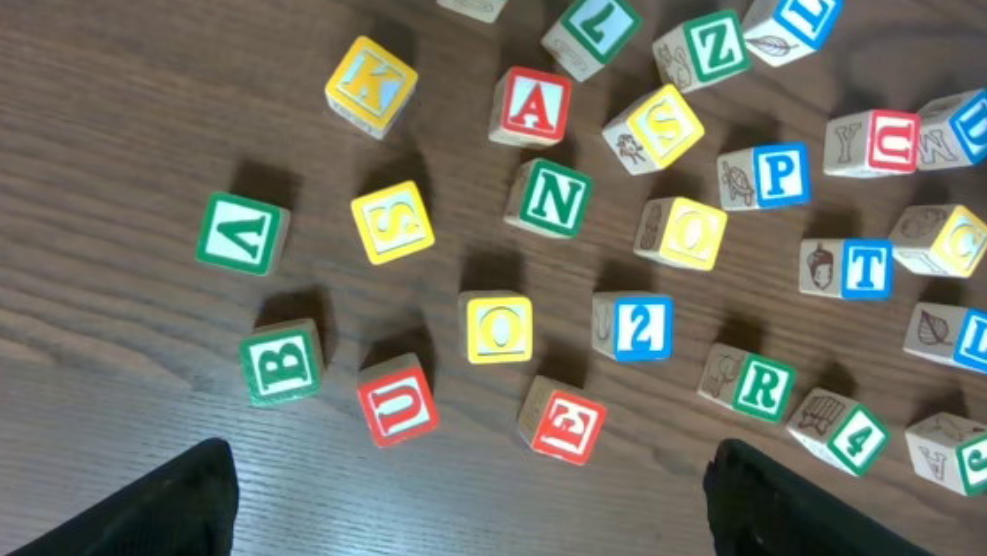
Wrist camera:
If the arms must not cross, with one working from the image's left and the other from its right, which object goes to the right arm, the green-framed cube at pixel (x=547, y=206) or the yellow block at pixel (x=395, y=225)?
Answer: the green-framed cube
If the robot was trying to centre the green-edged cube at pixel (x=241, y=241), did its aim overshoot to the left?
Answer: no
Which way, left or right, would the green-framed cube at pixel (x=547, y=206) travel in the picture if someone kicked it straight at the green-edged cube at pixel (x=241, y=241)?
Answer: left
